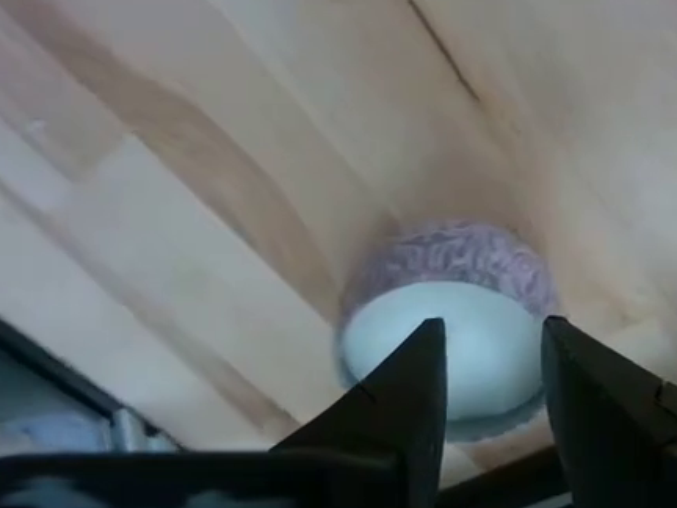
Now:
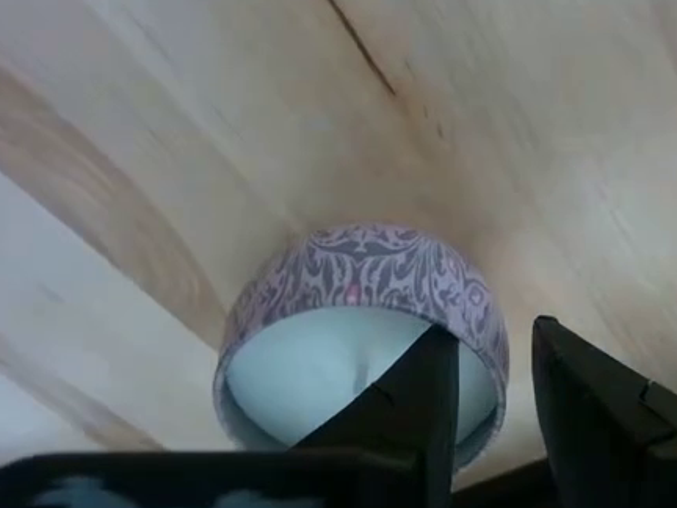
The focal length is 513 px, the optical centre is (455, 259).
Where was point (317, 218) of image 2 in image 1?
[413, 206]
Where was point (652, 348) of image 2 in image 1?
out of view
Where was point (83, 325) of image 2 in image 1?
[225, 300]
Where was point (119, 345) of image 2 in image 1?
[252, 317]
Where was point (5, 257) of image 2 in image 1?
[173, 245]
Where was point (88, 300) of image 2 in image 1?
[231, 279]
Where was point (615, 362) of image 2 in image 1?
on the gripper
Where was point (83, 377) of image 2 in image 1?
[222, 344]
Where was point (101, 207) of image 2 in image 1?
[246, 202]
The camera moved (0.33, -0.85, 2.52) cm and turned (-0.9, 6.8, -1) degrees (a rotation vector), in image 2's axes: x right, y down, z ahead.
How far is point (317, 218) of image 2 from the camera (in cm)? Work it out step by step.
Match in image 1: (413, 206)
Lens distortion: small
Without the rotation = (413, 206) rotated by (0.9, -6.8, 1) degrees = (352, 196)
Shift in x = 352 - 317 = 35 px
Pixels from centre = 352 - 455 = -103 px
Depth = (focal length * move right - pixels from centre * move ahead) / shift = (513 * 0.33 - (-103) * 2.52) / 35 = (169.29 - (-259.56)) / 35 = 428.85 / 35 = 12.3 cm
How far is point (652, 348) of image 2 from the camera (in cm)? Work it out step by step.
Match in image 1: out of view, so can't triangulate
Estimated depth ~ 14.9 cm
